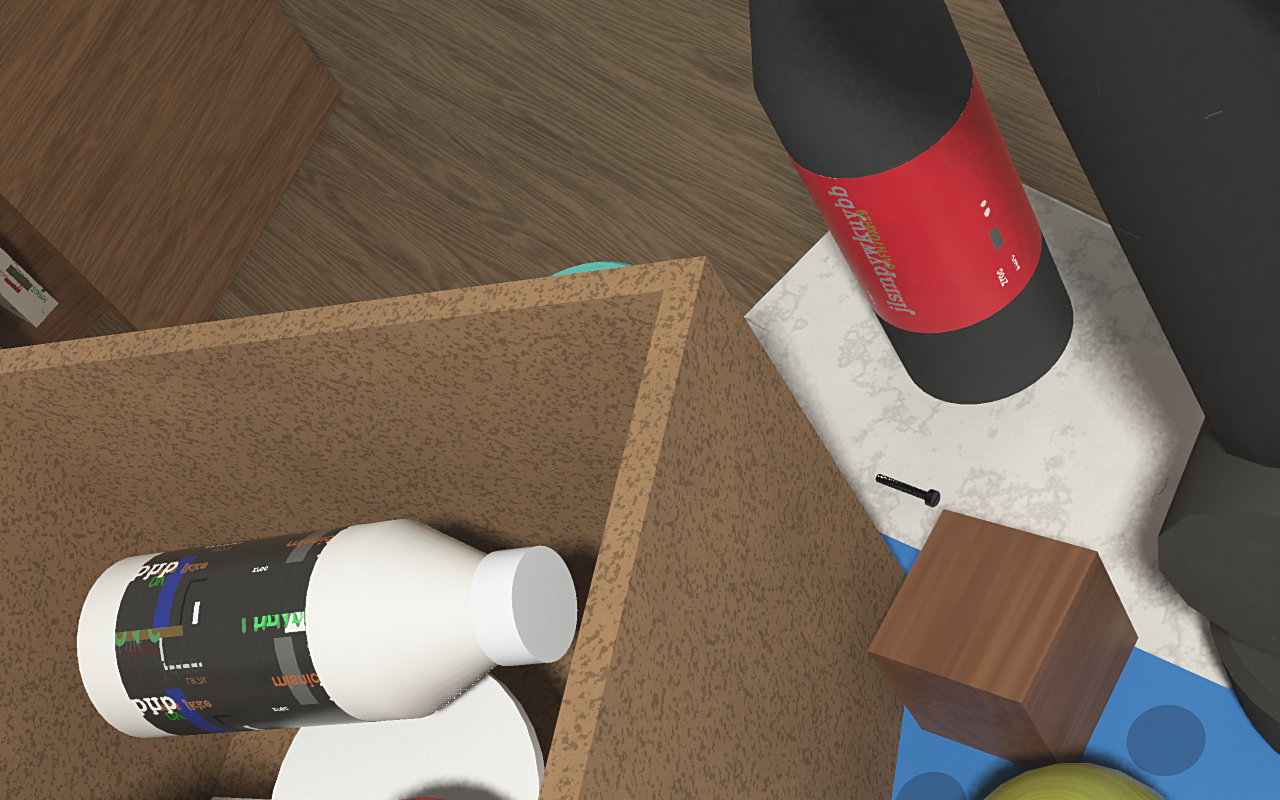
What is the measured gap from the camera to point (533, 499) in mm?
570

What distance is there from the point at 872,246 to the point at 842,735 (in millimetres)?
149

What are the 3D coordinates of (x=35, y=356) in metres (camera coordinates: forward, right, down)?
(0.570, -0.182, -0.013)

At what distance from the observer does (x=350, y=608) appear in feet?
1.591

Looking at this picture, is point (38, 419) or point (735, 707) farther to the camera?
point (38, 419)

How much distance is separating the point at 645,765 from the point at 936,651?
0.128 metres

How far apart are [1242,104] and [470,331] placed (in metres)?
0.229

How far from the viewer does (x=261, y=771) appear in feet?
2.168

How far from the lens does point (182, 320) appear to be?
6.720ft

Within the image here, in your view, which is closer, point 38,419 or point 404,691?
point 404,691

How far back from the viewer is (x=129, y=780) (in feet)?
2.061

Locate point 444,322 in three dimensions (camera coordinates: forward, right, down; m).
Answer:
(0.501, -0.052, -0.021)

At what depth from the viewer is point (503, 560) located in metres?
0.482

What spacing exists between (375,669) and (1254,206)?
0.818 feet

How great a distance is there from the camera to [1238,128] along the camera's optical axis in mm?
338

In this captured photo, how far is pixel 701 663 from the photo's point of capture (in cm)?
44.9

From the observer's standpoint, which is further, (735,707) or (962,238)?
(962,238)
